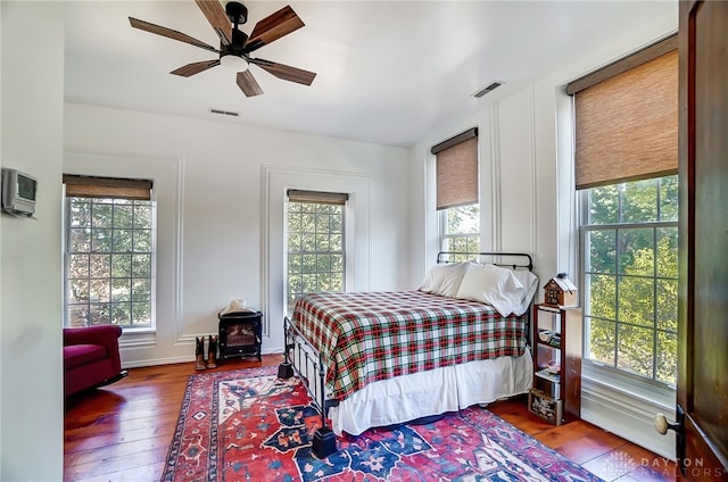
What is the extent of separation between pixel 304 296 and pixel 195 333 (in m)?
1.56

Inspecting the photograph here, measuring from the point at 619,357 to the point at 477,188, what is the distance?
6.75 ft

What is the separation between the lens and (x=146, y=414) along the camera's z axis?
8.54 ft

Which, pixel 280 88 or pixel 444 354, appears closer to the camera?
pixel 444 354

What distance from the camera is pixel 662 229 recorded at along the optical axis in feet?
7.41

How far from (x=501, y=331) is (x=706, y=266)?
2.23 meters

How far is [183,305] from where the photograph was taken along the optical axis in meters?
3.83

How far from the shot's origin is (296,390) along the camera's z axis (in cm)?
302

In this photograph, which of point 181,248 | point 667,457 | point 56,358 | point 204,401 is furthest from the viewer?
point 181,248

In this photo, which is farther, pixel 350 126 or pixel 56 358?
pixel 350 126

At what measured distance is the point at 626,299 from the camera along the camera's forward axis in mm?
2467

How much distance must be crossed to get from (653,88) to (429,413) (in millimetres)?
2704

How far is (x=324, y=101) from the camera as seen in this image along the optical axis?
11.1 ft

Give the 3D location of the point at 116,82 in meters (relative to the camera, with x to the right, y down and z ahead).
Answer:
(-2.20, -1.41, 3.01)

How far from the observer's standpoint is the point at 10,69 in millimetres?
1014

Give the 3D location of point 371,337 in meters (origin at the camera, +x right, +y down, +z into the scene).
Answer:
(0.05, 0.65, 2.29)

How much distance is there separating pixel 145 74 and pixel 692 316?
12.2 ft

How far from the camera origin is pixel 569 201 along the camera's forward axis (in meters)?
2.84

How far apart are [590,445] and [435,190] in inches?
125

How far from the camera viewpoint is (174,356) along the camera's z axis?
3.78 metres

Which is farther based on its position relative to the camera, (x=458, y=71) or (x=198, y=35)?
(x=458, y=71)

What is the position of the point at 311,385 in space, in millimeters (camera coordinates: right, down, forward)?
(-401, 1100, 2574)

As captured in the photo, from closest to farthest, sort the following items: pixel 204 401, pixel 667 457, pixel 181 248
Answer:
1. pixel 667 457
2. pixel 204 401
3. pixel 181 248
